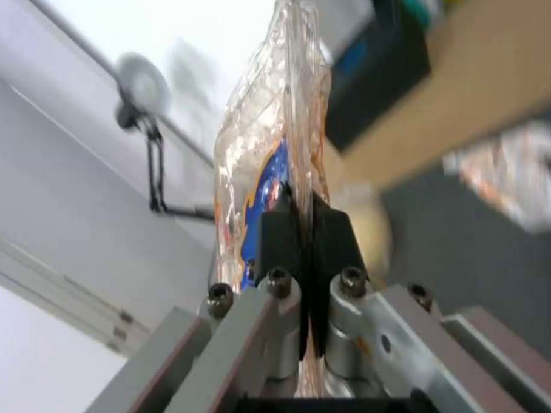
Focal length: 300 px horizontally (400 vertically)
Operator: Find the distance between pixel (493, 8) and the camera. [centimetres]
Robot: 41.1 centimetres
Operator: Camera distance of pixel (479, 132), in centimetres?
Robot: 34.6 centimetres
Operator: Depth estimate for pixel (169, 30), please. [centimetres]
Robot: 75.0 centimetres
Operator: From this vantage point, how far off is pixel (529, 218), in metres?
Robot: 0.260 metres
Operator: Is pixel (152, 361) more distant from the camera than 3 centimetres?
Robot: yes
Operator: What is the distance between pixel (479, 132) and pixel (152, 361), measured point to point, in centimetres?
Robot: 39.6 centimetres
